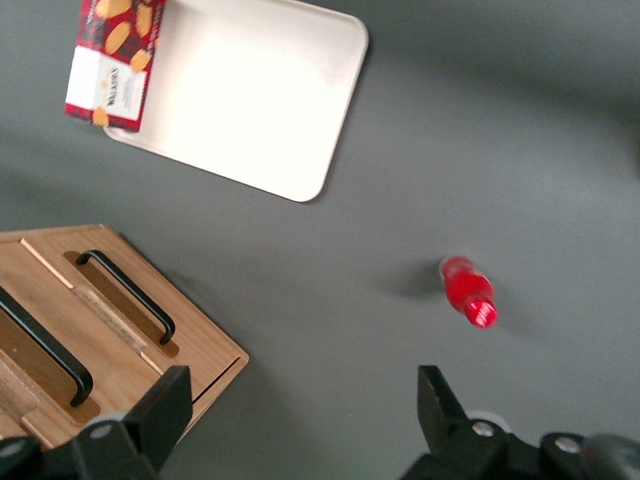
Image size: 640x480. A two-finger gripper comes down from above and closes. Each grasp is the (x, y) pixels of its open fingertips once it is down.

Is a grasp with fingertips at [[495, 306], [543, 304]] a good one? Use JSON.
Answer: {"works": false, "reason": "finger_hits_object"}

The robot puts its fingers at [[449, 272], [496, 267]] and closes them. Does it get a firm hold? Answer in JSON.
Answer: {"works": false, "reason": "misses"}

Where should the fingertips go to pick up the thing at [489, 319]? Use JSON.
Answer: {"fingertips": [[439, 294], [514, 305]]}

